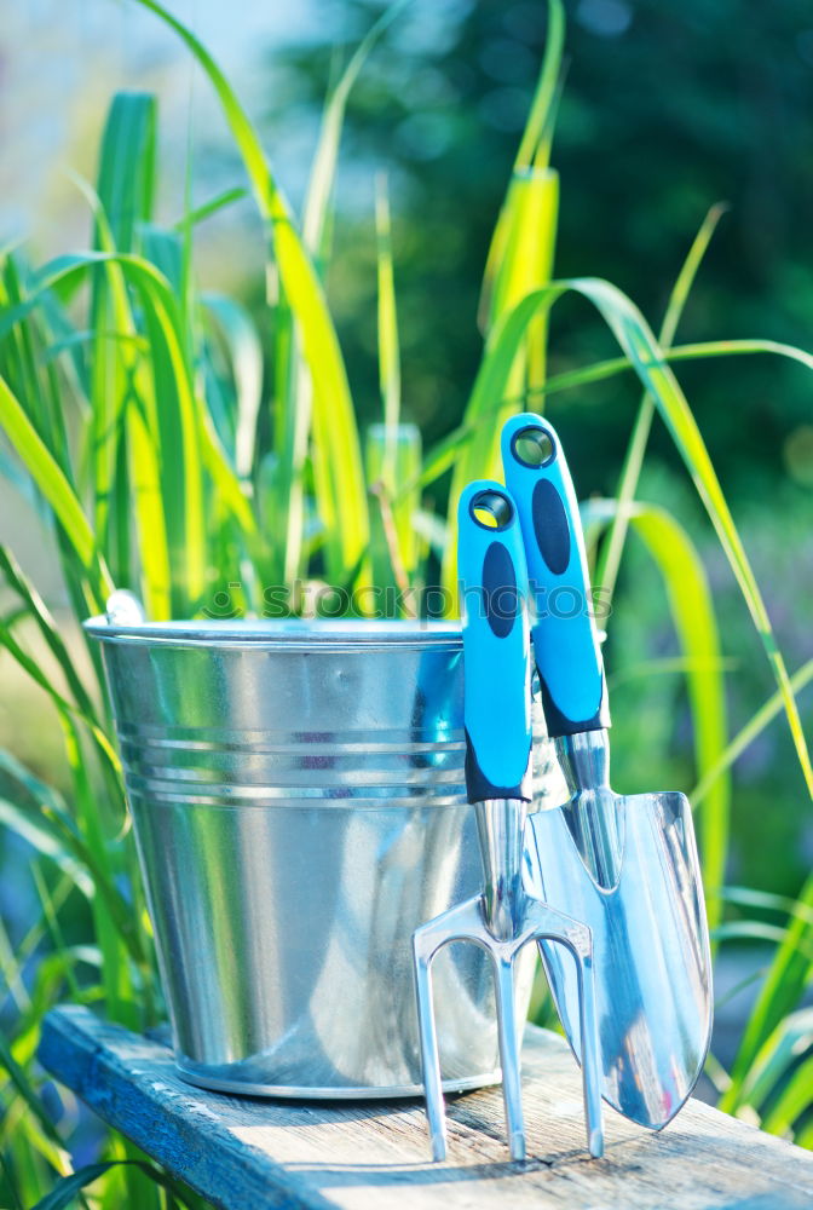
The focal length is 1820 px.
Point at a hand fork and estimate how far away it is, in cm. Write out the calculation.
Location: (500, 814)
Opposite edges: (485, 480), (514, 1158)
Size in the image = √((514 - 485)² + (1158 - 480)²) = 679 px
Physical size ≈ 26.9 cm
Depth = focal length · physical size / size in the image = 1820 · 26.9 / 679 = 72.1 cm
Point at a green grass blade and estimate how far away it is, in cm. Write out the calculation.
Location: (104, 307)
Opposite edges: (119, 580), (130, 93)
Size in the image = √((130 - 119)² + (580 - 93)²) = 487 px
Physical size ≈ 25.2 cm
Depth = focal length · physical size / size in the image = 1820 · 25.2 / 487 = 94.2 cm
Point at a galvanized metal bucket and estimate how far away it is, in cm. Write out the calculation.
Location: (304, 847)
Opposite edges: (249, 622), (362, 1094)
Size in the image = √((362 - 249)² + (1094 - 622)²) = 485 px
Physical size ≈ 20.3 cm
Depth = focal length · physical size / size in the image = 1820 · 20.3 / 485 = 76.2 cm
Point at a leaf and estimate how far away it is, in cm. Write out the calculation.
Location: (697, 667)
Opposite edges: (657, 507), (719, 921)
Size in the image = √((719 - 657)² + (921 - 507)²) = 419 px
Physical size ≈ 22.7 cm
Depth = focal length · physical size / size in the image = 1820 · 22.7 / 419 = 98.6 cm
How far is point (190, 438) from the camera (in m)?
0.890
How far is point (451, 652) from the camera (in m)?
0.754
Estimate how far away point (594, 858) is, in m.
0.772
